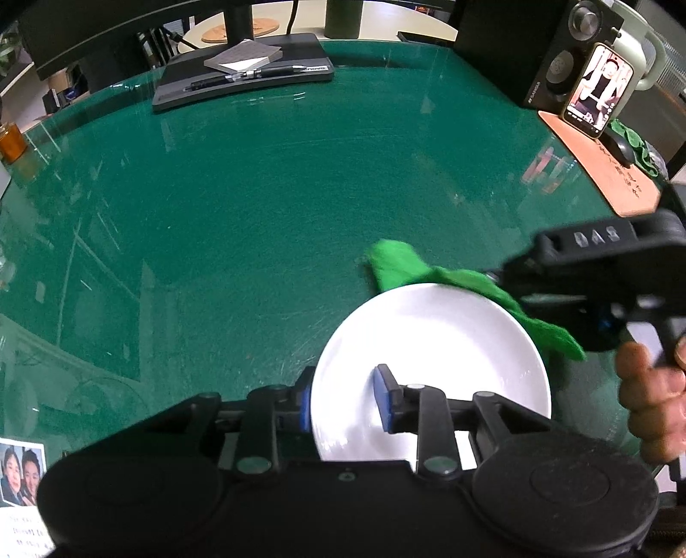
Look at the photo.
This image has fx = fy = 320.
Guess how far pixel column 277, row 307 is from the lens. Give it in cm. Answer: About 18.5 centimetres.
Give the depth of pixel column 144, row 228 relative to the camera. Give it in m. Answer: Roughly 0.202 metres.
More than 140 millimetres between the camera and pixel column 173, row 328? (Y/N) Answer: Y
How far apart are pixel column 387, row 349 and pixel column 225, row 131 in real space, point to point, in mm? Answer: I get 247 millimetres.
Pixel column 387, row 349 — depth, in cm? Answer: Looks like 15.3 centimetres.
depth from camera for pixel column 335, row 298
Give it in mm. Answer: It's about 191 millimetres away.
